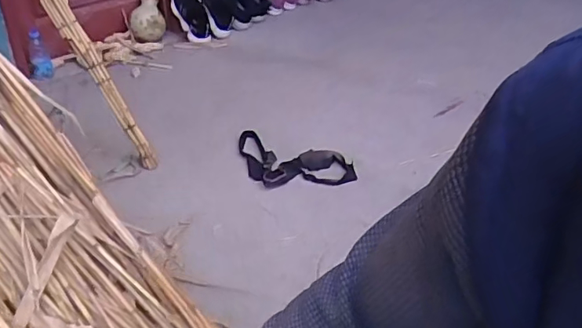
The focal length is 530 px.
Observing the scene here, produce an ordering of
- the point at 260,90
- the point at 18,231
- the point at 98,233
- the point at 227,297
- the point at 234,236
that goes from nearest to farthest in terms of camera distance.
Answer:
the point at 18,231 → the point at 98,233 → the point at 227,297 → the point at 234,236 → the point at 260,90

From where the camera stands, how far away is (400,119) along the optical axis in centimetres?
164.8

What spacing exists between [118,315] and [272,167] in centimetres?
74.8

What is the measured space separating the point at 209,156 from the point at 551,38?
150.1 centimetres

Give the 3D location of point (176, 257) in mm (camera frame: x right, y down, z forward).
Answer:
(-243, 200, 1123)

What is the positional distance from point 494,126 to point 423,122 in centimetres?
141.1

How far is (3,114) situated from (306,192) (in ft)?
2.533

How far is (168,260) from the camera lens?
109.3 cm

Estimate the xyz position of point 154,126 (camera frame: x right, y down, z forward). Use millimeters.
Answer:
(-405, -111, 1566)

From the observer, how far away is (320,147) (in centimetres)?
149.0

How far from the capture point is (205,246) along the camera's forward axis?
3.862 ft

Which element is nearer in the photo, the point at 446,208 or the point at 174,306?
the point at 446,208

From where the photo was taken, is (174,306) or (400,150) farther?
(400,150)

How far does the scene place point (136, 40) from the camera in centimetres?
196.3

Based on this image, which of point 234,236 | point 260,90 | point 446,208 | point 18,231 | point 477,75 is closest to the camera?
point 446,208

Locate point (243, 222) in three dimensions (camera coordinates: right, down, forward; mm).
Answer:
(-113, 139, 1250)

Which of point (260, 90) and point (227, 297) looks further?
point (260, 90)

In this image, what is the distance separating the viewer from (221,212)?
4.220ft

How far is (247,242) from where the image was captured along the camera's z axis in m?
1.201

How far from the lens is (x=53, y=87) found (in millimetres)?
1747

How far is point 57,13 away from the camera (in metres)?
1.241

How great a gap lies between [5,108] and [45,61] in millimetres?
1191

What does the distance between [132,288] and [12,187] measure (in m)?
0.206
